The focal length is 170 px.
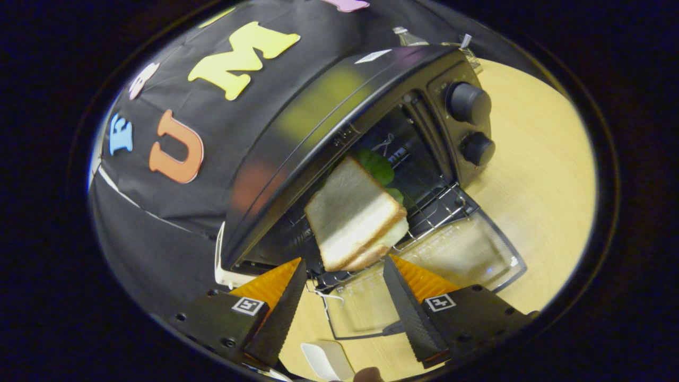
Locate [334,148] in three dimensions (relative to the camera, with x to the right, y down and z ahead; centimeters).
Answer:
(-0.5, -2.7, 8.8)

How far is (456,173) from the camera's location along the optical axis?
0.15 m

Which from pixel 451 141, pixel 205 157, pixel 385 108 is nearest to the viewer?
pixel 385 108

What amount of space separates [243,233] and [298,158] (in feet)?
0.28

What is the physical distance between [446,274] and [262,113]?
2.175ft

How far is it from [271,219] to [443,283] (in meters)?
0.13

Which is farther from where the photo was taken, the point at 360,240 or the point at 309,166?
the point at 360,240

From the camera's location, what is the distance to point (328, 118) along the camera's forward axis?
0.301 ft

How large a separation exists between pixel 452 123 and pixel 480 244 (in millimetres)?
161

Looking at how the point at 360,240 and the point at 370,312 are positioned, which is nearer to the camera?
the point at 360,240

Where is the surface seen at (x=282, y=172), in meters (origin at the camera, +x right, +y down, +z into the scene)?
(-0.039, -0.015, 0.103)

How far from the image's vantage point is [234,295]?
0.06 meters

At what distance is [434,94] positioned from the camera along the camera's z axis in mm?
74

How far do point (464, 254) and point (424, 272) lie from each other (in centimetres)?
10.1

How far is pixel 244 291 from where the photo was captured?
76 mm

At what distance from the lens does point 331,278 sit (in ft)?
0.73

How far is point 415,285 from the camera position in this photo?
0.287 ft

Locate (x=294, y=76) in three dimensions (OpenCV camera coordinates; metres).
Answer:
(-0.168, -0.451, 0.425)

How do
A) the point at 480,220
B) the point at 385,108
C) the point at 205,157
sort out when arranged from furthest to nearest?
the point at 205,157 → the point at 480,220 → the point at 385,108

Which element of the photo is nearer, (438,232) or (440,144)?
(440,144)

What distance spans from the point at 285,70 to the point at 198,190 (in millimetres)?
624

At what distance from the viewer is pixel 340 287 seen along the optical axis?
0.802 feet

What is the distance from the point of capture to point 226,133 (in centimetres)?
45.9
